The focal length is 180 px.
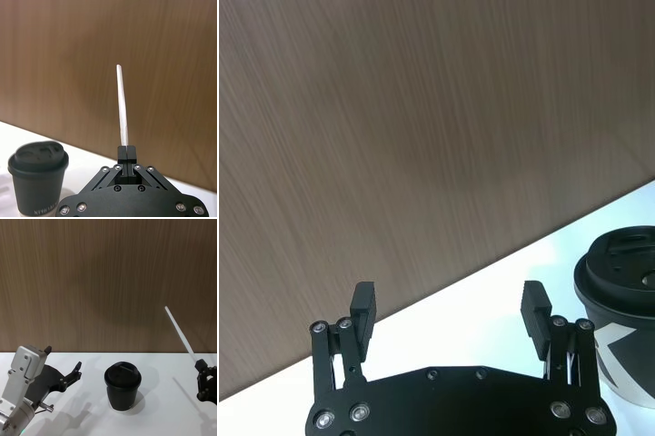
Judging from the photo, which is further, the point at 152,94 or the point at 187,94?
the point at 152,94

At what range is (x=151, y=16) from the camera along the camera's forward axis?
379 millimetres

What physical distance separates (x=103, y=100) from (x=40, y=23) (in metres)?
0.282

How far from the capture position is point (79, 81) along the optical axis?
0.486m

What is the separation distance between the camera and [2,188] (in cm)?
34.3

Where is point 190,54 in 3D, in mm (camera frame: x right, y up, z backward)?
(172, 114, -364)

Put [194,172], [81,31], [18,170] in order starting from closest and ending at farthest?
1. [18,170]
2. [194,172]
3. [81,31]

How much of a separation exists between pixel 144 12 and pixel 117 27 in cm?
6.9

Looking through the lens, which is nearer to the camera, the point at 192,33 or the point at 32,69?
the point at 192,33

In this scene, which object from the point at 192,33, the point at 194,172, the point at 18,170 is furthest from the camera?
the point at 194,172

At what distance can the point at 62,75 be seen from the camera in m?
0.504

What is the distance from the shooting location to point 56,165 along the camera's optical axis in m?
0.265

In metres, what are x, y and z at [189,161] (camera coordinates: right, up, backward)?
(0.191, -0.125, -0.412)

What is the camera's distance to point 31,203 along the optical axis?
26.7cm

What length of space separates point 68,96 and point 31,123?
0.182 m

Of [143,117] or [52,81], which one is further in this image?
[52,81]

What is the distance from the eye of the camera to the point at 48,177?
25.5cm

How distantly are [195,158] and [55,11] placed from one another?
51.0cm

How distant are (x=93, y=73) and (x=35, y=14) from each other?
238 mm

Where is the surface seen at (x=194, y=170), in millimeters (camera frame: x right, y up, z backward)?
(203, -148, -412)

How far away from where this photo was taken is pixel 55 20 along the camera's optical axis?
476 millimetres

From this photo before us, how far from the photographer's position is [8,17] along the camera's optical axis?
539 millimetres

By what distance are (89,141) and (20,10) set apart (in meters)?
0.425
